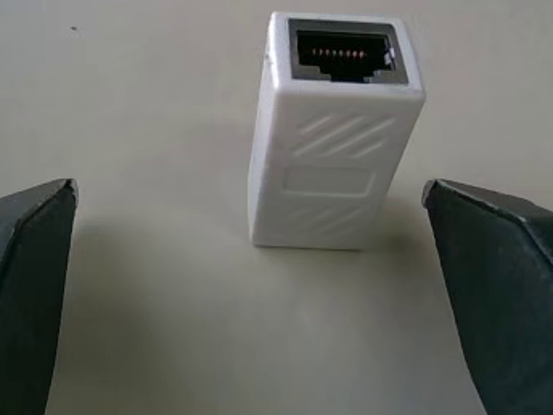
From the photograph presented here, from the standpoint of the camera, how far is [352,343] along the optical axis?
0.337 feet

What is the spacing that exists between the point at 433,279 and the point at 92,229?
0.058 metres

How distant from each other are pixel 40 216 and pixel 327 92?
0.041 meters

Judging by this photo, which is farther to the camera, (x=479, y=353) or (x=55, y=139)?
(x=55, y=139)

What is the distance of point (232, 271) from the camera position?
0.107 metres

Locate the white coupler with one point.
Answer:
[338,127]

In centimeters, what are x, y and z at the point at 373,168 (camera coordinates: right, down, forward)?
(1.4, -0.6, 9.7)

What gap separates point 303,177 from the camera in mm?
97

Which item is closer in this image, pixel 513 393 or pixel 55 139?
pixel 513 393

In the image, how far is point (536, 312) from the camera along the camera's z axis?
76mm

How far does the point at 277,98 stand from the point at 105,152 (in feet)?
0.143

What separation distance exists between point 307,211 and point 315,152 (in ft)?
0.039

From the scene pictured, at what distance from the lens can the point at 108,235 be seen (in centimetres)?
10.7

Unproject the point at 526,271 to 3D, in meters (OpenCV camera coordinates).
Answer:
(0.029, 0.007, 0.079)

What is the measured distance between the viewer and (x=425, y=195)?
104 mm

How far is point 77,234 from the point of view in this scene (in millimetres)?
106

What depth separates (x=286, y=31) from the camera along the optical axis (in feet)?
0.305
